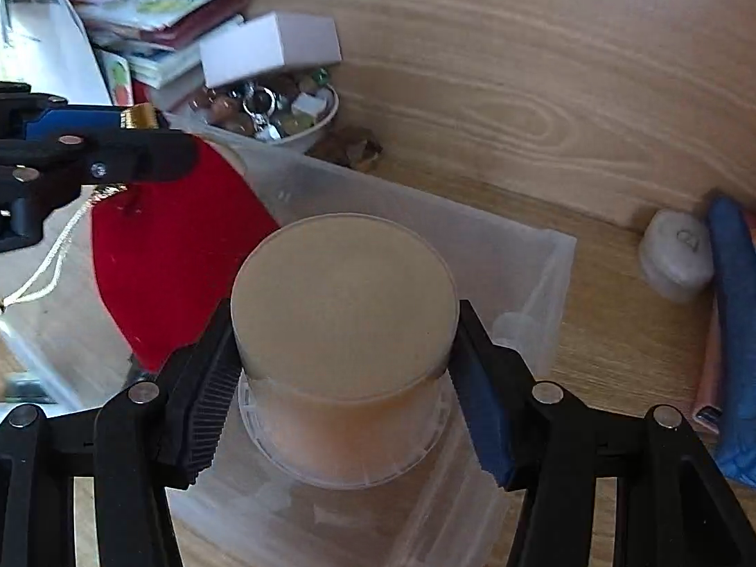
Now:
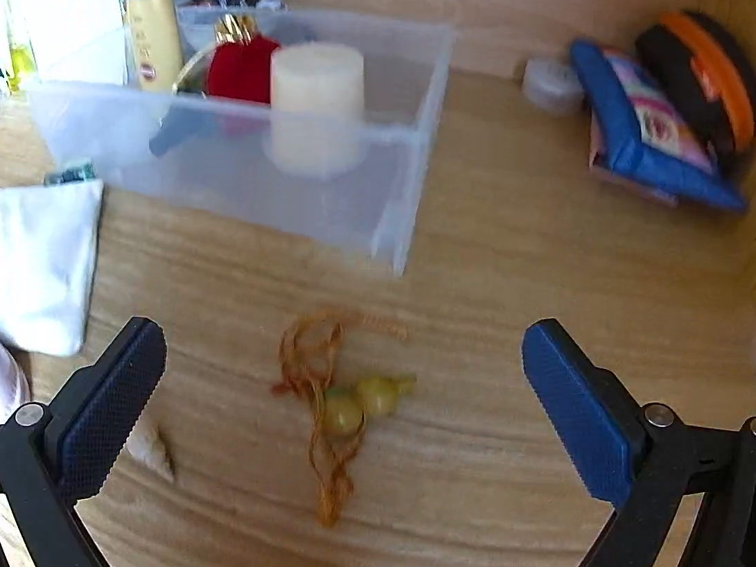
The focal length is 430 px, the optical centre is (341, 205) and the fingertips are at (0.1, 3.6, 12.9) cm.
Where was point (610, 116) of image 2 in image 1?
[742, 379]
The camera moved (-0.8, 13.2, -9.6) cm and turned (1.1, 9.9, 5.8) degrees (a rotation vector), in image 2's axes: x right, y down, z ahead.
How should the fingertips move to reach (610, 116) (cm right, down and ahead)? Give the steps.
In image 1: (742, 379)
Lens distortion: too large to triangulate
Estimated depth ≈ 25.1 cm
Right of the camera ≈ 18.7 cm
Down from the camera ≈ -6.2 cm
From the fingertips = (right, down, depth) − fingertips = (18.7, -6.2, 25.1) − (0.1, 3.6, 12.9) = (18.6, -9.8, 12.2) cm
Would closing now pinch that exact spot? no
